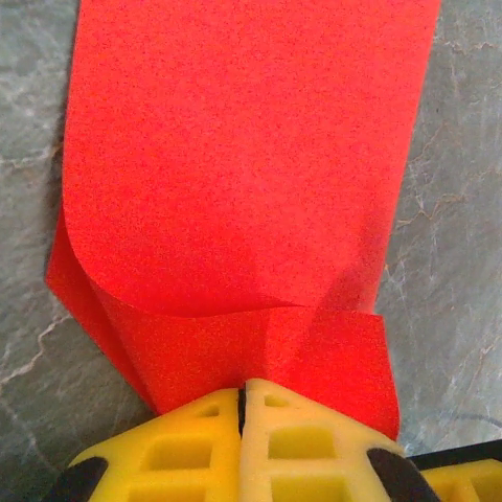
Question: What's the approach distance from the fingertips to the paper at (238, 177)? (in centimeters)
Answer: About 1.5 centimetres.

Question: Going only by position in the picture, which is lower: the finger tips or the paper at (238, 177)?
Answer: The finger tips.

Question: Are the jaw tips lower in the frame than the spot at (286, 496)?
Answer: No.

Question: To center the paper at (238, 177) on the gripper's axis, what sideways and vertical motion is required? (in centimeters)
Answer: Left 0.2 centimetres, then up 4.9 centimetres.

